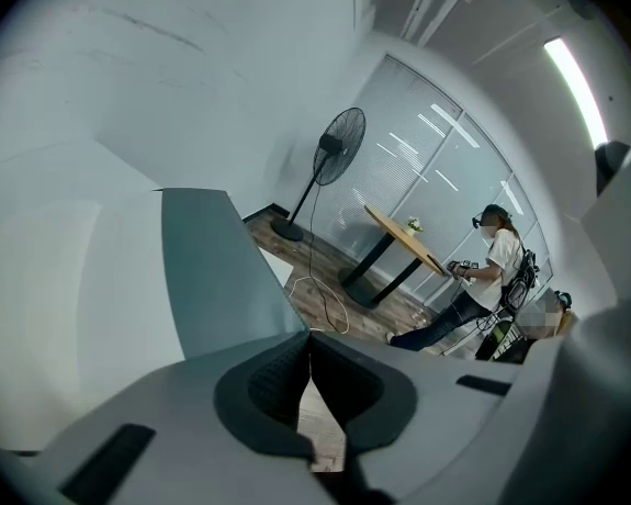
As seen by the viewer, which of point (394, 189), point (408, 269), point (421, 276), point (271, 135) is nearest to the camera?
point (271, 135)

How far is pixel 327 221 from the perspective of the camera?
211.9cm

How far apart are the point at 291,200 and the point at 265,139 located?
1.045 m

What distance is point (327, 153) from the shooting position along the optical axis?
1.425 meters

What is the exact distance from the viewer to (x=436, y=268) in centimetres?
108.6

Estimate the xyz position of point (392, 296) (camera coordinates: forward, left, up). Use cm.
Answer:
(212.7, -105.3, -60.7)

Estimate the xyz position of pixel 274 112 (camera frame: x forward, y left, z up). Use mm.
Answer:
(875, 257, 917)

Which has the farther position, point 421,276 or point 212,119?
point 421,276

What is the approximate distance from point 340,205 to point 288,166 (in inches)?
31.10

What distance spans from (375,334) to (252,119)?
6.173 feet

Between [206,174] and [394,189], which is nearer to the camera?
[206,174]

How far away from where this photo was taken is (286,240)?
175.8cm

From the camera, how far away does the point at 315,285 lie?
1.476 meters

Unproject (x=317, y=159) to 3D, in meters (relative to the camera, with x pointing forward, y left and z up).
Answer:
(1.511, -0.027, 0.916)

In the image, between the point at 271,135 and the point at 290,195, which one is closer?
the point at 271,135

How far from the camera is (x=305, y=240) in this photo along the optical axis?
1.978 m

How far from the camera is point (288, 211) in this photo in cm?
209.5

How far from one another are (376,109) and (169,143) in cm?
196.6

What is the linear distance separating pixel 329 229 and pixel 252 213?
1.004 m

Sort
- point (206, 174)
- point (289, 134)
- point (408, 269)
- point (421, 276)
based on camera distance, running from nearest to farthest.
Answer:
point (206, 174) → point (289, 134) → point (408, 269) → point (421, 276)

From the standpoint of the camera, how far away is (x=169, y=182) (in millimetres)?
499

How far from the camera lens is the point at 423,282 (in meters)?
2.302

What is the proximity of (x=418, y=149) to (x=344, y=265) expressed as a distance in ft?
5.396
